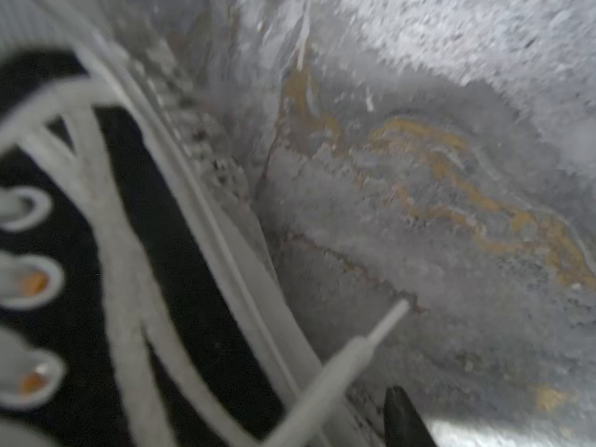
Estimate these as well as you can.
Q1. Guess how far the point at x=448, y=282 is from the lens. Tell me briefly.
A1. I'd estimate 4.0 in.

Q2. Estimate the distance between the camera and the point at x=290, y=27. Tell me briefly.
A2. Roughly 4.8 in.

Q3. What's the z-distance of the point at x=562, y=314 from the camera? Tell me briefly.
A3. Roughly 3.5 in.

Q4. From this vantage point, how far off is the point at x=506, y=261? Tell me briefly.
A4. Looks like 3.7 in.

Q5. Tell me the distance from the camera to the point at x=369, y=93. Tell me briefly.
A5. About 4.3 in from the camera.

